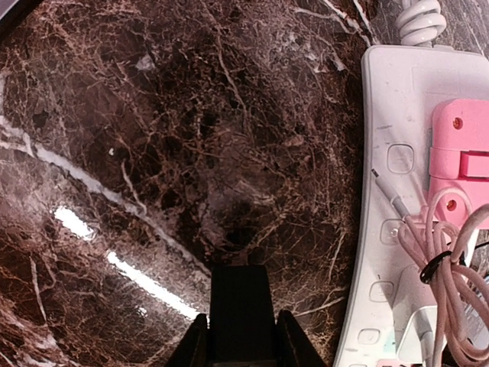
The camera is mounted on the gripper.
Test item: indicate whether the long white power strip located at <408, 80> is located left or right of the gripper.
Right.
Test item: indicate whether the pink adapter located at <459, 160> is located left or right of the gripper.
Right.
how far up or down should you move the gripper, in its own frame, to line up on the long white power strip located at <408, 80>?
9.2 centimeters up.
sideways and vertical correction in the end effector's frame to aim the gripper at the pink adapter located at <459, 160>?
11.1 centimeters right; 5.7 centimeters up.
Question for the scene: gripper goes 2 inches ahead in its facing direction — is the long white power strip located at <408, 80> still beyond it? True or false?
True.
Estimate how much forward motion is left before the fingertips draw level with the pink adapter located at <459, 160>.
Approximately 3.5 centimeters.
